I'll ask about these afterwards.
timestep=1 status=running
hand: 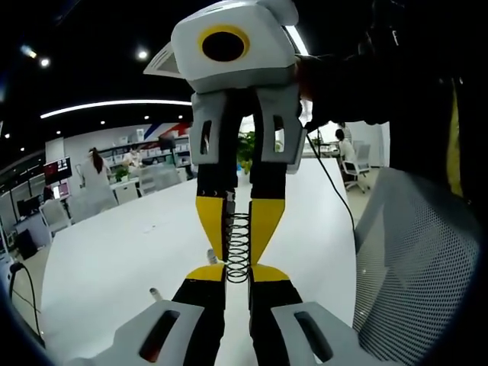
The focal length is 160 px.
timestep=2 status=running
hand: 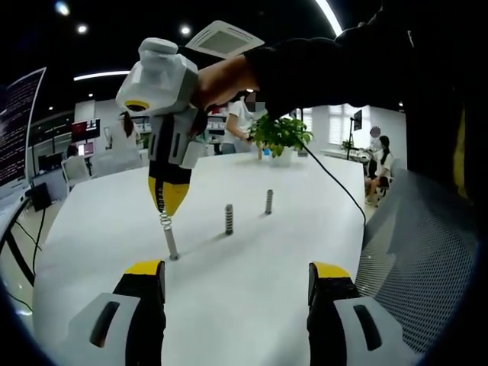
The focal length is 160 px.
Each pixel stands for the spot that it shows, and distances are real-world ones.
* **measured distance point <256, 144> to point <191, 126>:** 3 feet
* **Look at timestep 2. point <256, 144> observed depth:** 3 feet
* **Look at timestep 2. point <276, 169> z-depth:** 3 feet
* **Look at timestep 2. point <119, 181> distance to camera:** 2 feet
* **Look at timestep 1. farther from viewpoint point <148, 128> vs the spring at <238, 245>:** point <148, 128>
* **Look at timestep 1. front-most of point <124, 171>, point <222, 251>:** point <222, 251>
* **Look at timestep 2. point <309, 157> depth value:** 5 feet
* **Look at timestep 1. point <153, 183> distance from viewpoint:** 8 feet
